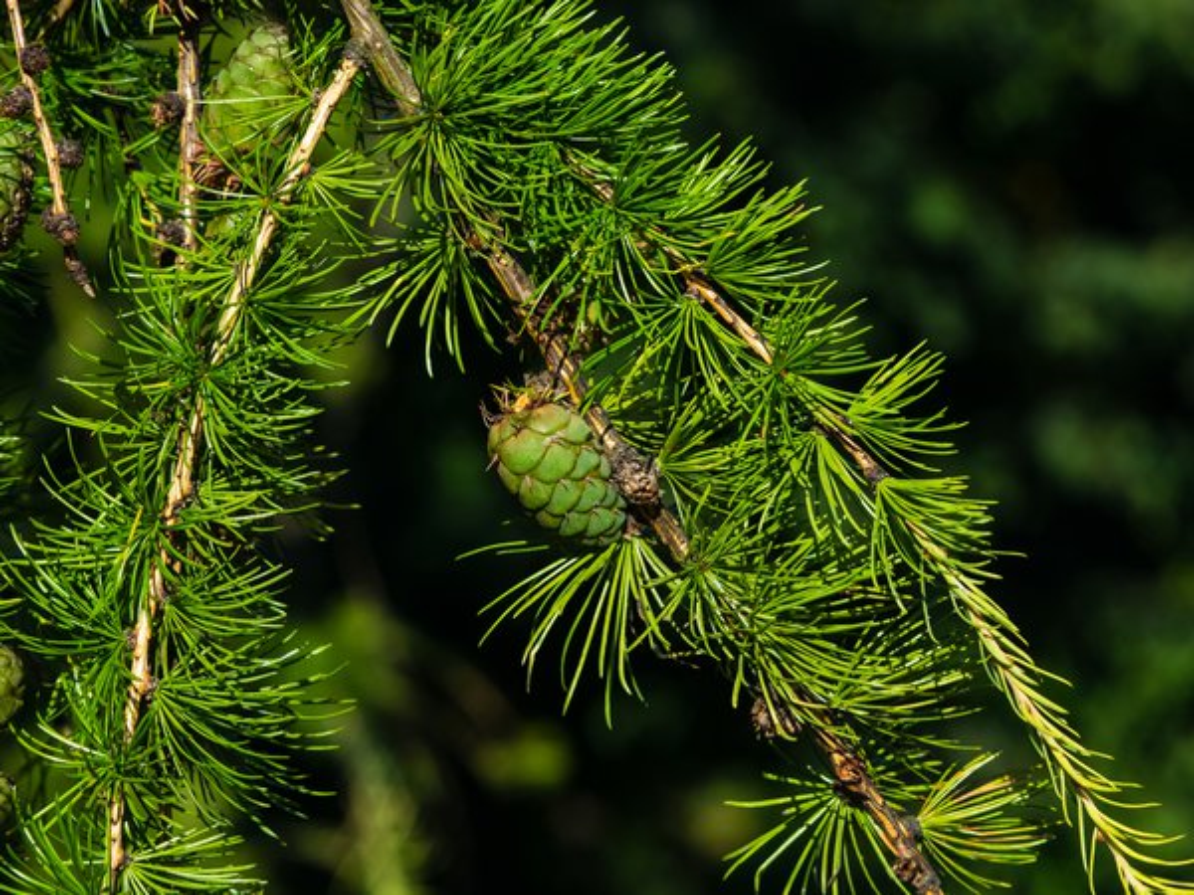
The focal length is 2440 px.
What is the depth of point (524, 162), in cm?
41.0
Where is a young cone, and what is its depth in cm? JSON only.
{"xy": [558, 470], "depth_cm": 39.8}
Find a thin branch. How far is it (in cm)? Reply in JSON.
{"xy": [671, 526], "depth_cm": 41.2}
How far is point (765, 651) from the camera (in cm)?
40.8
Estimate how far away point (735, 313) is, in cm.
41.4
